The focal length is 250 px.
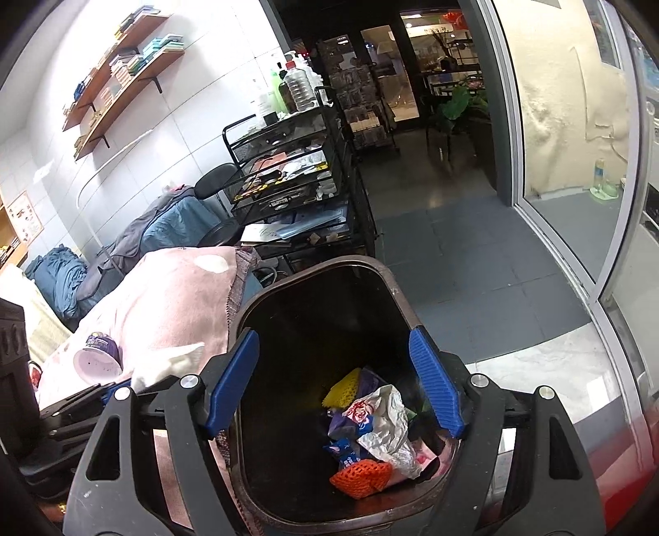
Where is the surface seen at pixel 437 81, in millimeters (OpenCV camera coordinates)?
(1526, -2739, 2785)

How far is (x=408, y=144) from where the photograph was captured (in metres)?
2.83

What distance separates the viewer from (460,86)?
4.739ft

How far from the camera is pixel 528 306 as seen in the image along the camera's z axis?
2.591 ft

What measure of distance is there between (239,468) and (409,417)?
0.31 metres

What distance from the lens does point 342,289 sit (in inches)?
13.73

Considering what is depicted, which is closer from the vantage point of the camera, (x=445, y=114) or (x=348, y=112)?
(x=445, y=114)

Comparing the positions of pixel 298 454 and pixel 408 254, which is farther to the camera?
pixel 408 254

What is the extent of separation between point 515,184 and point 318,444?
5.048ft

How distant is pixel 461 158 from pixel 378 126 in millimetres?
1251

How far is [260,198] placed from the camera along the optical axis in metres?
0.68

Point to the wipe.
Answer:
(173, 363)

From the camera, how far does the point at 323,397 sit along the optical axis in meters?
0.47

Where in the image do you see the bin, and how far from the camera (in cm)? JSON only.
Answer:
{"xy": [243, 318], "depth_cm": 31.2}

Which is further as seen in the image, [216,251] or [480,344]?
[480,344]

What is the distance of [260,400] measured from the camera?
26.7 cm

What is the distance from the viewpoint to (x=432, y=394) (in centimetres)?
8.0

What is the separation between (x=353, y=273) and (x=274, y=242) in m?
0.49

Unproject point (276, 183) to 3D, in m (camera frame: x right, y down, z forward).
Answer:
(-0.157, -0.228, 0.654)
